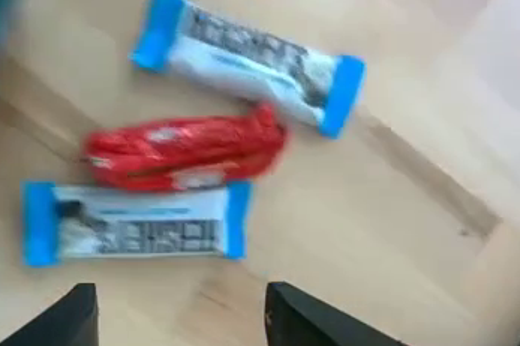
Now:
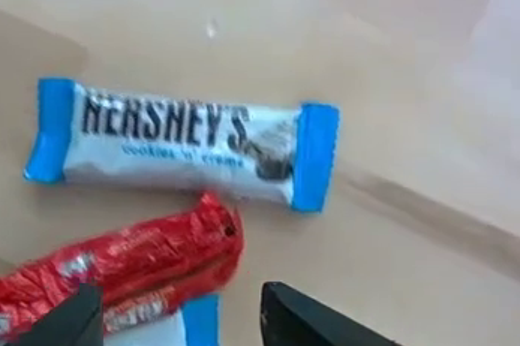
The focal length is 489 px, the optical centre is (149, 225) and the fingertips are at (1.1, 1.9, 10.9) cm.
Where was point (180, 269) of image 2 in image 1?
[239, 153]
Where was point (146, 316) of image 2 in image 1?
[205, 184]
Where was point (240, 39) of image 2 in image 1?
out of view
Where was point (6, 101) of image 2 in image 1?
out of view
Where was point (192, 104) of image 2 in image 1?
[266, 35]
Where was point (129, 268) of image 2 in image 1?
[202, 144]
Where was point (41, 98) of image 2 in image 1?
[153, 1]
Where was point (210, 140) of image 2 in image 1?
[277, 64]
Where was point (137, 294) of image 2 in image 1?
[205, 164]
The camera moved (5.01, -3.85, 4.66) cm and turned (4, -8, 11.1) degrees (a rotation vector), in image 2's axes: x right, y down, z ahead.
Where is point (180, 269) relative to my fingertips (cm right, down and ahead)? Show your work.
Same point in image 1: (239, 153)
Lens distortion: small
Corrected for the turn = (239, 153) rotated by (-4, 8, -11.1) degrees = (297, 163)
Disparity in x = 297 - 180 = 117 px
Pixels from centre = 297 - 149 = 148 px
Depth = (focal length * move right - pixels from centre * move ahead) / disparity = (489 * 5.01 - 148 * 4.66) / 117 = (2449.89 - 689.68) / 117 = 1760.21 / 117 = 15.0 cm
Right of the camera = (x - centre x) * depth / focal length = (180 - 149) * 15.0 / 489 = 1.0 cm
Down from the camera = (y - centre y) * depth / focal length = (269 - 225) * 15.0 / 489 = 1.3 cm
Offset = (right, down, depth) - fingertips = (1.0, 1.3, 15.0) - (1.1, 1.9, 10.9) = (-0.1, -0.6, 4.1) cm
Would closing now pinch that exact spot? no
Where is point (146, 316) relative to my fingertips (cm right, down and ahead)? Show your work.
Same point in image 1: (205, 184)
Lens distortion: small
Corrected for the turn = (205, 184) rotated by (-4, 8, -11.1) degrees = (269, 201)
Disparity in x = 269 - 146 = 123 px
Pixels from centre = 269 - 149 = 120 px
Depth = (focal length * move right - pixels from centre * move ahead) / disparity = (489 * 5.01 - 120 * 4.66) / 123 = (2449.89 - 559.2) / 123 = 1890.69 / 123 = 15.4 cm
Right of the camera = (x - centre x) * depth / focal length = (146 - 149) * 15.4 / 489 = -0.1 cm
Down from the camera = (y - centre y) * depth / focal length = (316 - 225) * 15.4 / 489 = 2.9 cm
Offset = (right, down, depth) - fingertips = (-0.1, 2.9, 15.4) - (1.1, 1.9, 10.9) = (-1.2, 1.0, 4.5) cm
Would closing now pinch that exact spot? no
